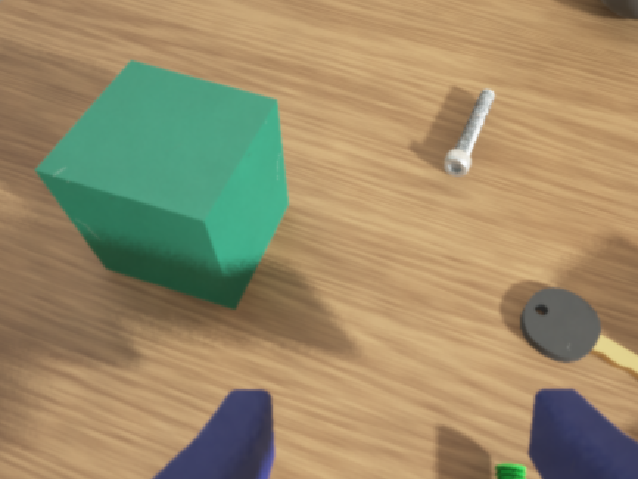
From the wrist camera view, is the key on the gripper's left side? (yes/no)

No

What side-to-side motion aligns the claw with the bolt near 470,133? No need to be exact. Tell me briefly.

Just about 33 mm to the right.

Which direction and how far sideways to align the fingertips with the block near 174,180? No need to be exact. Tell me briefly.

Looks like 53 mm to the left.

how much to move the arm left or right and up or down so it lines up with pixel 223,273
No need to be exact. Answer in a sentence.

Move 46 mm to the left and 24 mm up.

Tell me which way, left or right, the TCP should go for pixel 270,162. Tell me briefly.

Left, no doubt.

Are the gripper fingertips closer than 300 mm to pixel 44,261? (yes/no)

Yes

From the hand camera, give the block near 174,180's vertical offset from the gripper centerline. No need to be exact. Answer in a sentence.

Jog 49 mm up.

